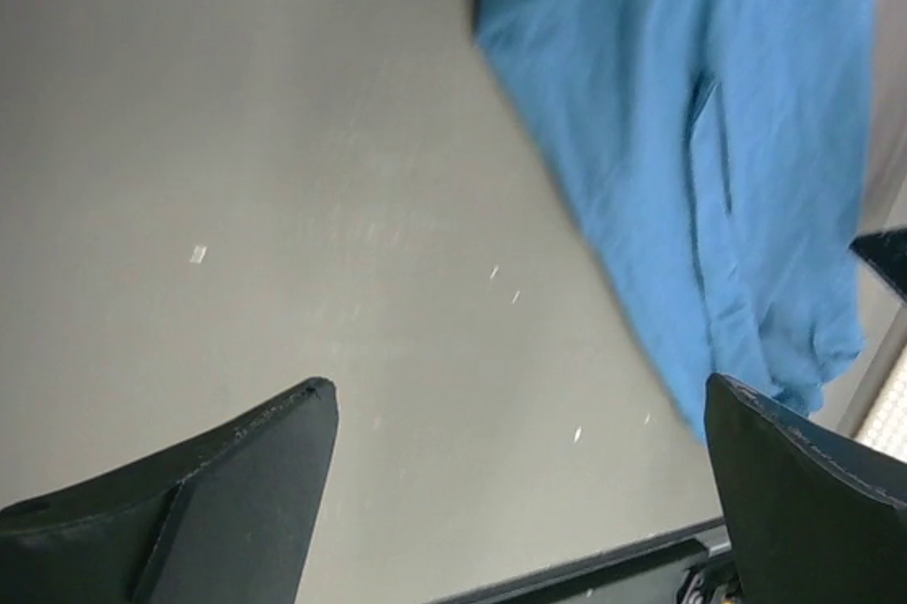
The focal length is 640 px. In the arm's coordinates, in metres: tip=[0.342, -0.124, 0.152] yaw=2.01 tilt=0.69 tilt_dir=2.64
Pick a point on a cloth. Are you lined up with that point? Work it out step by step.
Cloth: pixel (679, 59)
Where the gripper would land if lowered straight down: (328, 225)
Error right in the picture ≈ 0.170 m
Error up in the picture ≈ 0.051 m
Picture right, in the arm's axes = (cos(yaw), sin(yaw)) = (cos(2.01), sin(2.01)) = (-0.425, 0.905)
Picture up, in the arm's axes = (-sin(yaw), cos(yaw)) = (-0.905, -0.425)
Move = error right × picture right + error up × picture up = 0.170 × (-0.425, 0.905) + 0.051 × (-0.905, -0.425) = (-0.118, 0.132) m
Target = tip + move = (0.342, -0.124) + (-0.118, 0.132) = (0.224, 0.008) m
Length of the move = √((-0.118)² + 0.132²) = 0.177 m
Lined up (within 0.02 m)? 0.177 ≥ 0.02, so no
